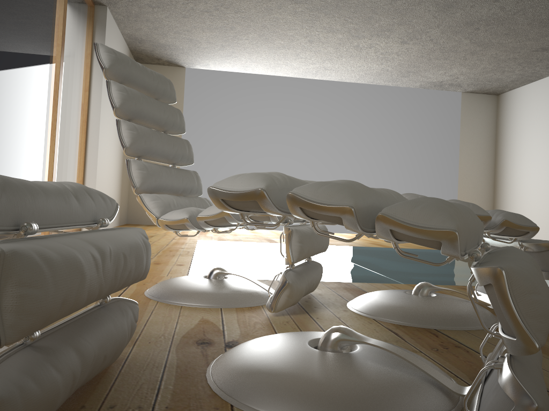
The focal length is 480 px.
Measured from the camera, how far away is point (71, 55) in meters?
4.45

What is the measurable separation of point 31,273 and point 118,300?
49 centimetres

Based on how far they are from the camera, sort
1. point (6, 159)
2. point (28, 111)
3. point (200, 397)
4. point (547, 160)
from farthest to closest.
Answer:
1. point (547, 160)
2. point (28, 111)
3. point (6, 159)
4. point (200, 397)

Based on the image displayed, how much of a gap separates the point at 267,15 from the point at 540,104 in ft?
14.5

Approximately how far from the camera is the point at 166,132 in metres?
2.22

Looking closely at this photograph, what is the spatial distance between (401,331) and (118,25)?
17.6 ft

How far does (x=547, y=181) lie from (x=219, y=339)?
6.82 metres

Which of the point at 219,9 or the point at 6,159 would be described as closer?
the point at 6,159

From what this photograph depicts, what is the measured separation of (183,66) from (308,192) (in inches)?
272

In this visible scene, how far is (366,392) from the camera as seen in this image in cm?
85

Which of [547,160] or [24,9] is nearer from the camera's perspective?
[24,9]

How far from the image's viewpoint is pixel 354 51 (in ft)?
20.3

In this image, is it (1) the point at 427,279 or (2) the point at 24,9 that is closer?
(1) the point at 427,279

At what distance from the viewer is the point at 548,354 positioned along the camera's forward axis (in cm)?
130

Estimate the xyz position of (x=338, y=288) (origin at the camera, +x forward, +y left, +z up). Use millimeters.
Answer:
(2231, -298, -456)

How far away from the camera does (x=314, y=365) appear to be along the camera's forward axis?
934 mm

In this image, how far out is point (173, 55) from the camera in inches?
266

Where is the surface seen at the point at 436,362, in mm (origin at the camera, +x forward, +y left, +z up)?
(1179, -401, -426)

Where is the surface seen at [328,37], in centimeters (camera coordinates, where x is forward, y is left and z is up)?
(575, -65, 186)

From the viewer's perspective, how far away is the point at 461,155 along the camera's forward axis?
7928 millimetres

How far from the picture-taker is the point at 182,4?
5.00 meters

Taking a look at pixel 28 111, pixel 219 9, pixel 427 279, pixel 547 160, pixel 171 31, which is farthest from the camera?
pixel 547 160

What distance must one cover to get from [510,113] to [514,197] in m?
1.38
